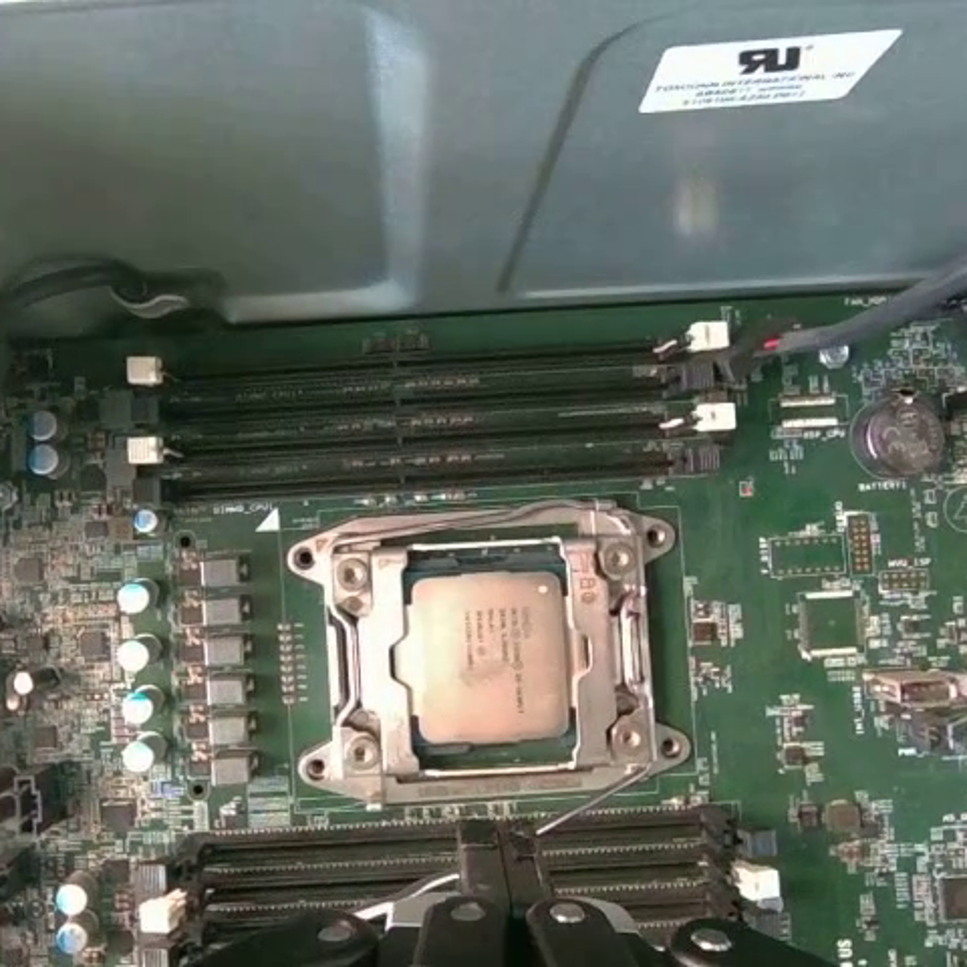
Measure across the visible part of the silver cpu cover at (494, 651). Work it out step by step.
Actual span ≈ 8.2 cm
Edge pixels: (332, 663), (647, 641)
Span in pixels = √((647 - 332)² + (663 - 641)²) = 316 px
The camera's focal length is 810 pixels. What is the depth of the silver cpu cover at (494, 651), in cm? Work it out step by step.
Distance = focal length · actual span / span in pixels = 810 · 8.2 / 316 = 21.0 cm
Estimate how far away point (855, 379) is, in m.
0.215
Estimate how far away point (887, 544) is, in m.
0.213
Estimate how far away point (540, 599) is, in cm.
20.5
